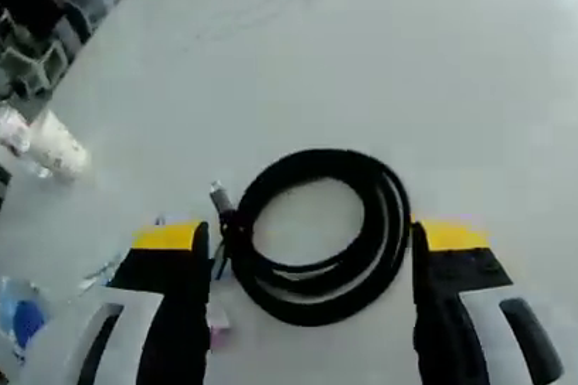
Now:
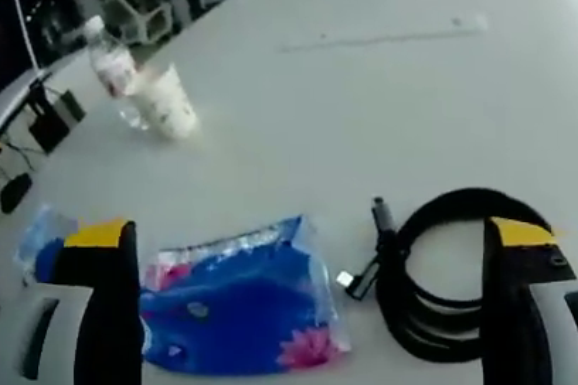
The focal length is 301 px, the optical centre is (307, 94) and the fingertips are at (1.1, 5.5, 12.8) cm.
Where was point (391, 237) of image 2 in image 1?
[230, 216]
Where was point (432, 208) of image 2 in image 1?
[266, 180]
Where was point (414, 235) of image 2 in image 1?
[257, 210]
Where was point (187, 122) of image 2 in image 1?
[78, 158]
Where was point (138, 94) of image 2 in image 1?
[31, 148]
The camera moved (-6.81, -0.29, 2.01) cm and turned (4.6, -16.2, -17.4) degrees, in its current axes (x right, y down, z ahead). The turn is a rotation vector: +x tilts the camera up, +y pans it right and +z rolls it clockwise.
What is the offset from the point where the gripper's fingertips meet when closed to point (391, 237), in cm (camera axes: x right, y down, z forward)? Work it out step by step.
Same point in image 1: (230, 216)
Lens distortion: too large to triangulate
Estimated depth ≈ 15.0 cm
Right of the camera ≈ 4.7 cm
Down from the camera ≈ 8.0 cm
From the fingertips = (right, down, depth) - fingertips = (4.7, 8.0, 15.0) - (1.1, 5.5, 12.8) = (3.6, 2.5, 2.2) cm
Between the fingers? no
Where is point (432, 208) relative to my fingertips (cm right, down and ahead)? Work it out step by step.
Same point in image 1: (266, 180)
Lens distortion: too large to triangulate
Estimated depth ≈ 16.2 cm
Right of the camera ≈ 7.6 cm
Down from the camera ≈ 6.9 cm
From the fingertips = (right, down, depth) - fingertips = (7.6, 6.9, 16.2) - (1.1, 5.5, 12.8) = (6.5, 1.4, 3.4) cm
Between the fingers? no
